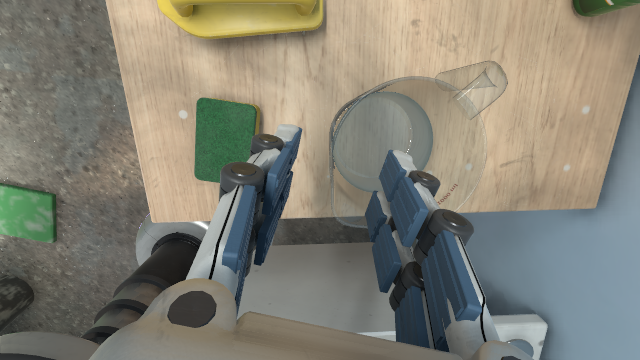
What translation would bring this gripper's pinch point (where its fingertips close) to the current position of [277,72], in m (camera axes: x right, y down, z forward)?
(-0.058, -0.132, 0.171)

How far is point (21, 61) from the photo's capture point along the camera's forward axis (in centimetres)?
109.0

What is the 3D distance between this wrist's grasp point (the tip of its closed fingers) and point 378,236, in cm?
3.3

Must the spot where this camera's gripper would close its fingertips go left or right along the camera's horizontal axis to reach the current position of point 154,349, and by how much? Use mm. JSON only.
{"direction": "left", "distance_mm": 32}

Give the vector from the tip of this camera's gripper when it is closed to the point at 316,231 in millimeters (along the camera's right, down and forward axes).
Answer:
(-26, 249, 1199)

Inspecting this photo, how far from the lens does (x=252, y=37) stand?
1.012 feet

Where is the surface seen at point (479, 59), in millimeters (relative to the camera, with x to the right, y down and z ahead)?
(189, -143, 324)

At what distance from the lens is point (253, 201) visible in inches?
3.36

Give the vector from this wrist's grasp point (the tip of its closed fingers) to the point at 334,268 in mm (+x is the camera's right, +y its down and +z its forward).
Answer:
(26, 207, 504)

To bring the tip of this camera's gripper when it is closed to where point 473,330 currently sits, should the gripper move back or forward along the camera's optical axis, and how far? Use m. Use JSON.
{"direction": "back", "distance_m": 0.083}

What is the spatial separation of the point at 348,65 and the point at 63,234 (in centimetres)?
164.5

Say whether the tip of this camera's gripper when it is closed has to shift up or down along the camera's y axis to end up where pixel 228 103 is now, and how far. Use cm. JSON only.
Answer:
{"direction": "up", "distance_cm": 8.9}

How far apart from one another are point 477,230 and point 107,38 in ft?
4.80

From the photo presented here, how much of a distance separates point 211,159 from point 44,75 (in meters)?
1.34

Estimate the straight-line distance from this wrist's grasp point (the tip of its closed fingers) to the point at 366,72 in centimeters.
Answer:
22.5

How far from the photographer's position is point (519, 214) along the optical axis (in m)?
0.53

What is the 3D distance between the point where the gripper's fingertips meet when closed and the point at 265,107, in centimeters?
21.8

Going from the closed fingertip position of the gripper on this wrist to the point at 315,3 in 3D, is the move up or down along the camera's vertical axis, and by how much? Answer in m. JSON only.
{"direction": "up", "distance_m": 0.169}

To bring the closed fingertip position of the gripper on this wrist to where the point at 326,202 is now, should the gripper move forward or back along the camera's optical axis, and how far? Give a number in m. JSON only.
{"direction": "forward", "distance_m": 0.219}

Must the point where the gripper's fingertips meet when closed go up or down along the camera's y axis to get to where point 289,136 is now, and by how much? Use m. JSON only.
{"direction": "up", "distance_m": 0.027}
